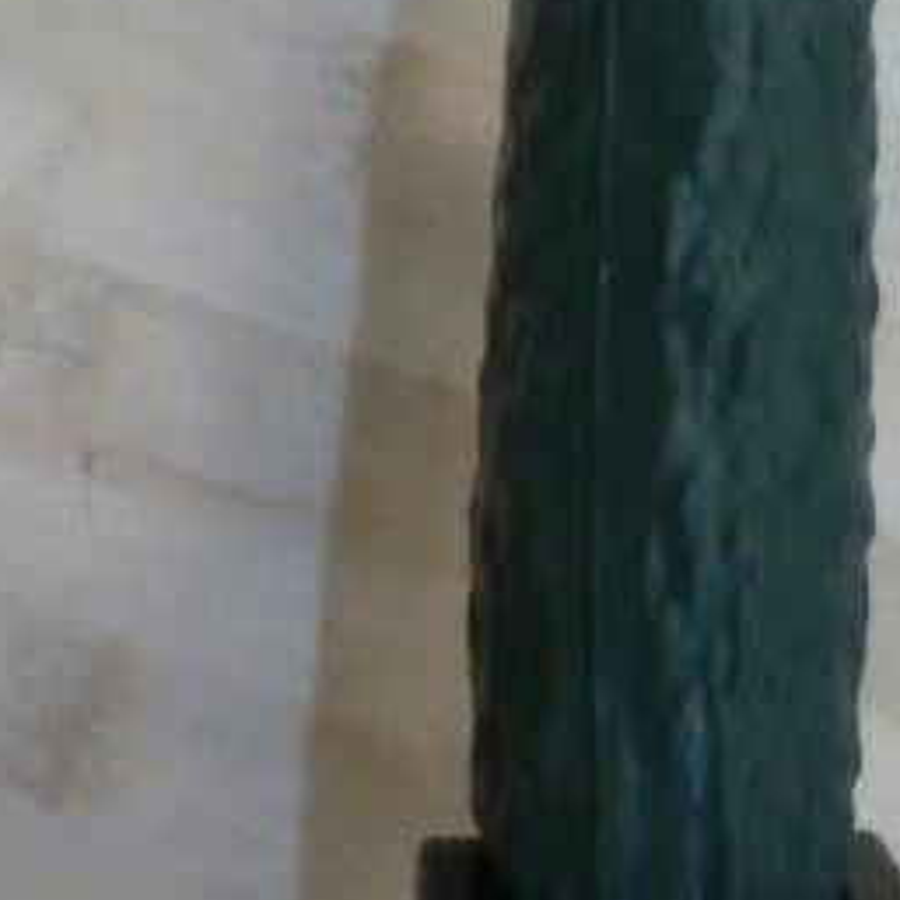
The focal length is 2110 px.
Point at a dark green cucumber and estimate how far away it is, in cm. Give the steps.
Location: (674, 506)
Edges: (474, 511), (869, 517)
Span in pixels = sqrt((869 - 474)^2 + (517 - 511)^2) = 395 px
Actual span ≈ 3.0 cm
Distance = focal length * actual span / span in pixels = 2110 * 3.0 / 395 = 16.0 cm
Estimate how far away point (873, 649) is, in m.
0.257
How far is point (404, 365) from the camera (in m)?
0.267
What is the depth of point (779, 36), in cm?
16.4
